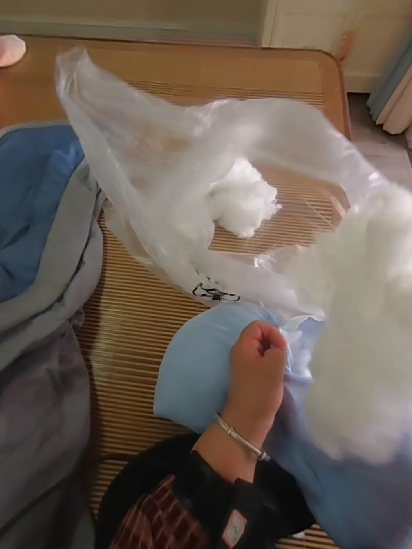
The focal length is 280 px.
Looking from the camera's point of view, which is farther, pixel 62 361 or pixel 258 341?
pixel 62 361

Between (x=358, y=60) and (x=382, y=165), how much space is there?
19.55 inches

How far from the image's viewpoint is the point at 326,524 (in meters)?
0.32

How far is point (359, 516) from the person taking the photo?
0.30 metres

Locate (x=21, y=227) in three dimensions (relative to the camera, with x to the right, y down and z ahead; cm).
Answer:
(-31.8, -8.1, 48.0)

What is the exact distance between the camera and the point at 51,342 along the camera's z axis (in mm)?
392

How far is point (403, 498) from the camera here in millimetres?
265

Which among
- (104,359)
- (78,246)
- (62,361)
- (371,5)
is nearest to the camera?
(62,361)

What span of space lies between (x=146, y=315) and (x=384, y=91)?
155.8cm

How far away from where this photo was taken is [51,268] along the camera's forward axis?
0.45m

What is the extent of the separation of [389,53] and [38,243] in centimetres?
158.8

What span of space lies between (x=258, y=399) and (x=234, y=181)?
0.33m

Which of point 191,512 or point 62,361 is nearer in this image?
point 191,512

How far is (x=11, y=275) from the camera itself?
0.43m

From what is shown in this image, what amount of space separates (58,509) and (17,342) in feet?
0.68

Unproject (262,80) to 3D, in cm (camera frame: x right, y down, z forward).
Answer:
(13.9, -47.9, 68.9)

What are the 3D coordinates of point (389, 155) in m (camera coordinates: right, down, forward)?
(0.935, -0.605, 1.416)

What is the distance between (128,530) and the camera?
23.6 cm

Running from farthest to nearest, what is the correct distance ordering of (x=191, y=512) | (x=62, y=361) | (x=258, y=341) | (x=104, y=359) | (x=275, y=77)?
(x=275, y=77) → (x=104, y=359) → (x=62, y=361) → (x=258, y=341) → (x=191, y=512)

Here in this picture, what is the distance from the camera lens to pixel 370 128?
1404 mm

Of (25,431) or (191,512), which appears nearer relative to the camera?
(191,512)

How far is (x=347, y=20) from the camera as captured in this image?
119.1 centimetres

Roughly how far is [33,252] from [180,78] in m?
0.53
